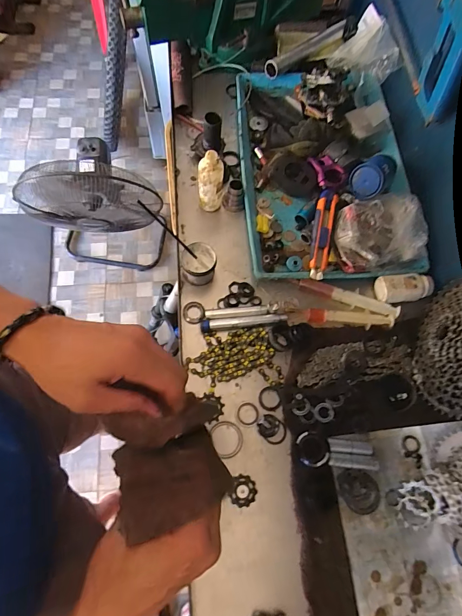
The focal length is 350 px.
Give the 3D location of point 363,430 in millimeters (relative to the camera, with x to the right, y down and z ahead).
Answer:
(194, 179, 504)

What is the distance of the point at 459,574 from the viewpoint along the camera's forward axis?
44.6 cm

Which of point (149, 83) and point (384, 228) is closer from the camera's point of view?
point (384, 228)

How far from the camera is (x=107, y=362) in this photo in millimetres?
267

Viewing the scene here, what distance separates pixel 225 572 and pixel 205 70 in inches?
35.02

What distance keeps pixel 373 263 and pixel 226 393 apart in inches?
11.99

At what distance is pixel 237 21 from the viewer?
2.237 ft

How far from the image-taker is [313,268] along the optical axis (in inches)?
21.71

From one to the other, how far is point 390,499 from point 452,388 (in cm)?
17.5

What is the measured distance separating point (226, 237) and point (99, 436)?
104.0 cm

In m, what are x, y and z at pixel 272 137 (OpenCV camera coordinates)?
(0.080, -0.330, 0.669)

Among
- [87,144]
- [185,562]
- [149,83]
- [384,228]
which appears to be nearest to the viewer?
[185,562]

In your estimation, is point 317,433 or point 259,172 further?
point 259,172

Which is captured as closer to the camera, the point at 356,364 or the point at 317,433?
the point at 317,433

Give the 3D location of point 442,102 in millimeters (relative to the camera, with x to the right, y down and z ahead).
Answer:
(310, -300, 505)

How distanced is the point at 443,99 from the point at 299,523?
0.63 meters

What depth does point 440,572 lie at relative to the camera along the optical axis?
44.8 cm

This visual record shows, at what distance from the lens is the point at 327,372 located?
523 mm

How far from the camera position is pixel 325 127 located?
0.64m

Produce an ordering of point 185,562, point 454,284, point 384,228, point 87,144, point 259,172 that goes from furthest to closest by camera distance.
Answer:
point 87,144 → point 259,172 → point 384,228 → point 454,284 → point 185,562

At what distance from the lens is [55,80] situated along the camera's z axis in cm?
189.0

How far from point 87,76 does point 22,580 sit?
2503 mm

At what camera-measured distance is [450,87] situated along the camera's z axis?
1.595 ft
